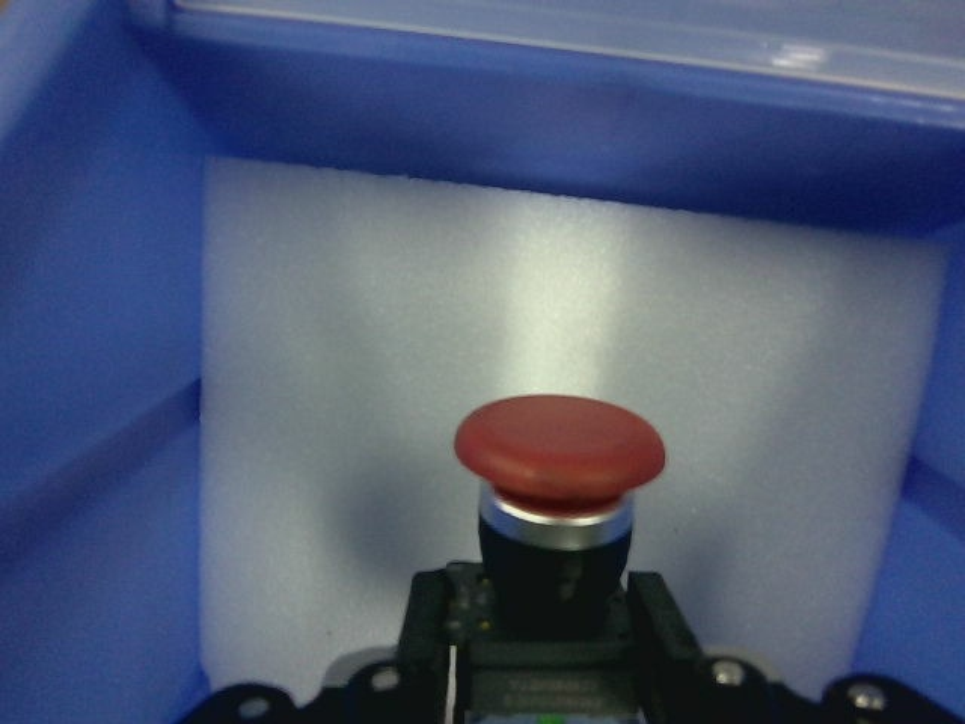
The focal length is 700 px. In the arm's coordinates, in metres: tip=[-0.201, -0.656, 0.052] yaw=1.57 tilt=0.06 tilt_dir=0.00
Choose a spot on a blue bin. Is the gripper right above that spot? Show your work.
Blue bin: pixel (679, 112)
Where the gripper would land: (537, 614)
Gap right in the image ~ 0.028 m
Gap up in the image ~ 0.107 m
Image right, in the arm's axes = (cos(yaw), sin(yaw)) = (cos(1.57), sin(1.57)) = (0.001, 1.000)
Image up, in the arm's axes = (-sin(yaw), cos(yaw)) = (-1.000, 0.001)
Move = gap right * image right + gap up * image up = 0.028 * (0.001, 1.000) + 0.107 * (-1.000, 0.001) = (-0.107, 0.028) m
Goal = tip + move = (-0.201, -0.656) + (-0.107, 0.028) = (-0.308, -0.628) m
Distance to move = sqrt((-0.107)**2 + 0.028**2) = 0.111 m
Lined up (within 0.02 m)? 0.111 >= 0.02, so no
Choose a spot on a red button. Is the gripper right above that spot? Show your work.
Red button: pixel (558, 453)
Where the gripper would land: (537, 614)
Gap right in the image ~ 0.003 m
Gap up in the image ~ 0.045 m
Image right, in the arm's axes = (cos(yaw), sin(yaw)) = (cos(1.57), sin(1.57)) = (0.001, 1.000)
Image up, in the arm's axes = (-sin(yaw), cos(yaw)) = (-1.000, 0.001)
Move = gap right * image right + gap up * image up = 0.003 * (0.001, 1.000) + 0.045 * (-1.000, 0.001) = (-0.045, 0.003) m
Goal = tip + move = (-0.201, -0.656) + (-0.045, 0.003) = (-0.246, -0.653) m
Distance to move = sqrt((-0.045)**2 + 0.003**2) = 0.045 m
Lined up (within 0.02 m)? 0.045 >= 0.02, so no
